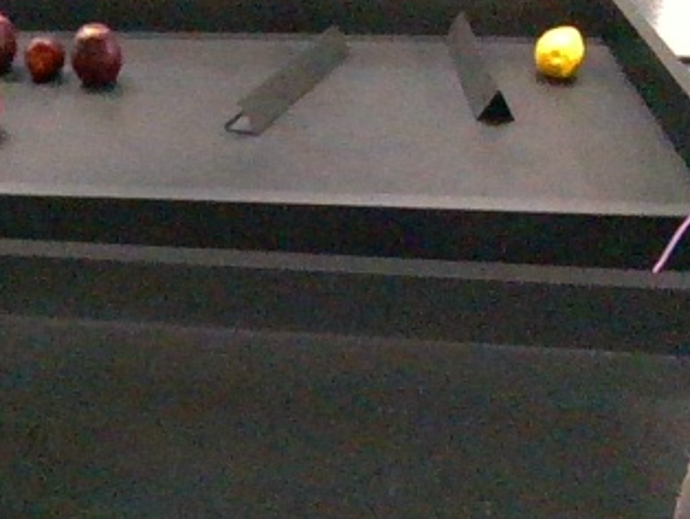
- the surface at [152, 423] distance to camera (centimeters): 68.4
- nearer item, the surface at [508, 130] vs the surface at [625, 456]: surface at [625, 456]
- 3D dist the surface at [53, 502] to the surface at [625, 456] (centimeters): 42.8
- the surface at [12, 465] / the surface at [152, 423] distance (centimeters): 11.3
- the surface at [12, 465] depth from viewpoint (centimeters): 63.3
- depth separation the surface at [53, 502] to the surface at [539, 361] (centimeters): 17.8
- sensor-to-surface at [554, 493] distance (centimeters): 64.7
